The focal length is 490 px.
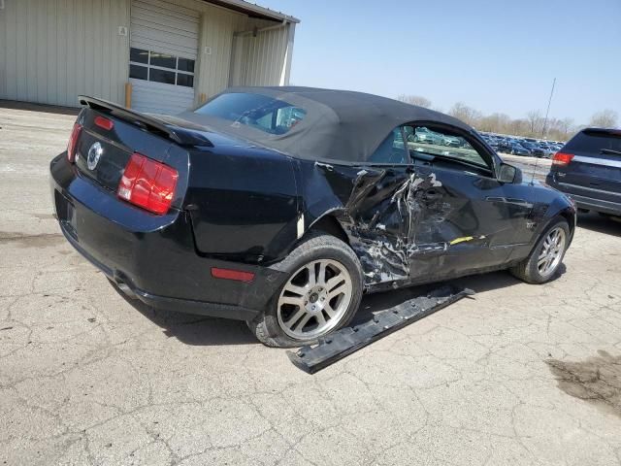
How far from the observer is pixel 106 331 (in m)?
2.91

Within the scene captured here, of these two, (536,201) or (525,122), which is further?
(525,122)

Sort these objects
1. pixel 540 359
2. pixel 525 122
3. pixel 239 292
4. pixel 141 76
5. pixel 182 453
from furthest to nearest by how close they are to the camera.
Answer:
pixel 525 122 → pixel 141 76 → pixel 540 359 → pixel 239 292 → pixel 182 453

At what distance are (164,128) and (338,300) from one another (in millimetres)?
1515

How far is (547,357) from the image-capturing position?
3420mm

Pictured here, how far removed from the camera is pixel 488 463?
228 cm

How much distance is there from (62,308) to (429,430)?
2.30m

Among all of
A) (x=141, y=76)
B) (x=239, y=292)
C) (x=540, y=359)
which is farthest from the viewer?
(x=141, y=76)

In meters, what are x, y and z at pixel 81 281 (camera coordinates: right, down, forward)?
(-1.63, 0.34, 3.51)

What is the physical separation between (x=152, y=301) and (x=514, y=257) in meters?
3.44

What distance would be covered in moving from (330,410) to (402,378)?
0.58m

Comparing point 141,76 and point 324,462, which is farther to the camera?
point 141,76

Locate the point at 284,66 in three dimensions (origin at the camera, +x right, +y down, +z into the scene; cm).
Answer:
(-88, -570, 1695)

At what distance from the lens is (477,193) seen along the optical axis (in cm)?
390

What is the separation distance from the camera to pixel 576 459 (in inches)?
94.4

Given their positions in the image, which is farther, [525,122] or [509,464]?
[525,122]

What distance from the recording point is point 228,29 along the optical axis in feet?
61.8

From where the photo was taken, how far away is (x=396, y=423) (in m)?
2.48

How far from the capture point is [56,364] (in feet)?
8.30

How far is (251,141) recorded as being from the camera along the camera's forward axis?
300 centimetres

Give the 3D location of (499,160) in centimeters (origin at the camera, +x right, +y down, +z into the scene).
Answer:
(164, -63, 430)

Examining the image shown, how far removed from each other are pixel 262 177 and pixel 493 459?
177 cm

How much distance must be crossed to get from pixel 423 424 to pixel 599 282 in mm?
3875
